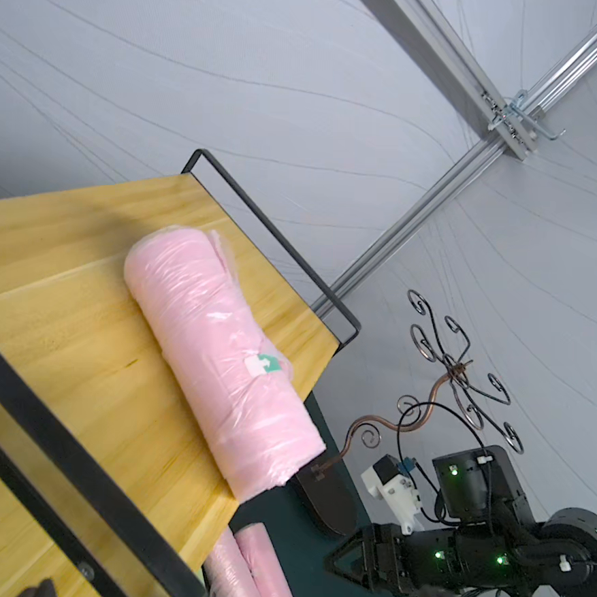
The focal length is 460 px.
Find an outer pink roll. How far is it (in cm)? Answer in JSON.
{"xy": [229, 368], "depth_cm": 21.7}
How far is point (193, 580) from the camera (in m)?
0.160
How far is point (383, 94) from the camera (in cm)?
69.3
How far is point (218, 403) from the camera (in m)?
0.214
